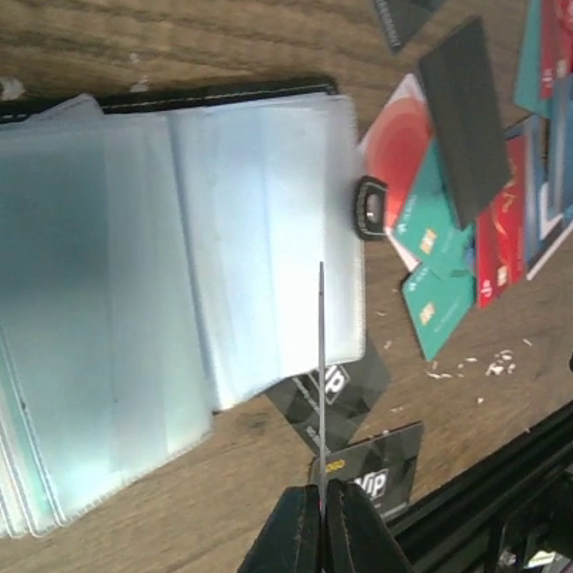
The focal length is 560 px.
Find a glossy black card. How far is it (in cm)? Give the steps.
Position in the image: (454, 73)
Edge pixels: (448, 35), (482, 210)
Size in the image = sqrt((482 - 448)^2 + (210 - 35)^2) = 178 px
Actual size ≈ 8.5 cm
Distance from the camera = focal length * actual size / size in the image = 560 * 8.5 / 178 = 26.7 cm
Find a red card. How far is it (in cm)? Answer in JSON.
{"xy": [502, 222], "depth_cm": 31.0}
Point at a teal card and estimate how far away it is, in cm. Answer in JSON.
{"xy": [438, 302], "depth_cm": 28.5}
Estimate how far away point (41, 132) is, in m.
0.12
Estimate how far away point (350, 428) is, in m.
0.26
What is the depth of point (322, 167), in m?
0.18
